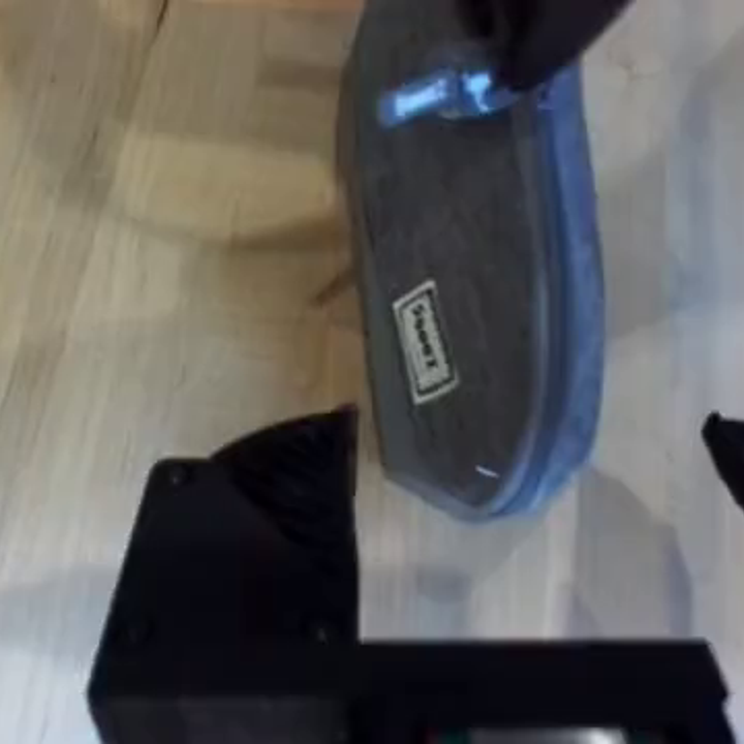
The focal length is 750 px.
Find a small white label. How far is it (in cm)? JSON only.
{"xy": [435, 379], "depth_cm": 22.8}
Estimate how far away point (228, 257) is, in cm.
29.4
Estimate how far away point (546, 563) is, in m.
0.272
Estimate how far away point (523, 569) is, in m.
0.270
